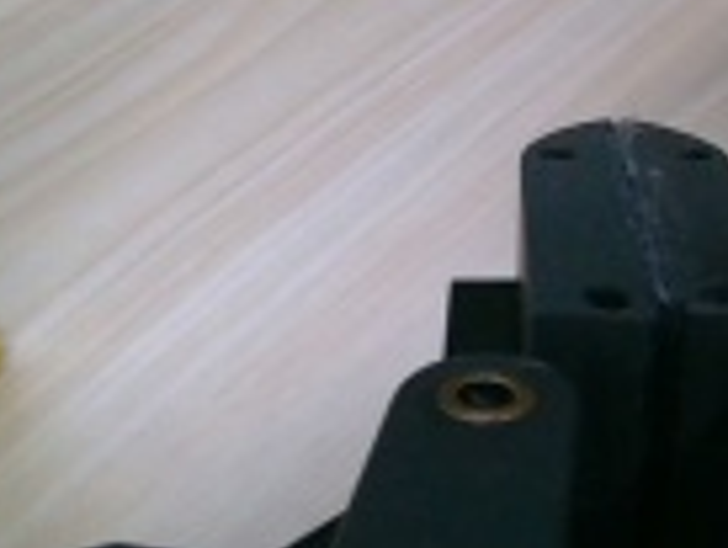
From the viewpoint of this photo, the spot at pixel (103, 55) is twenty-eight centimetres away.
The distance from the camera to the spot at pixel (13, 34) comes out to twenty-eight centimetres.
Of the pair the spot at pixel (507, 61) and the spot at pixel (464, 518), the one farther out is the spot at pixel (507, 61).
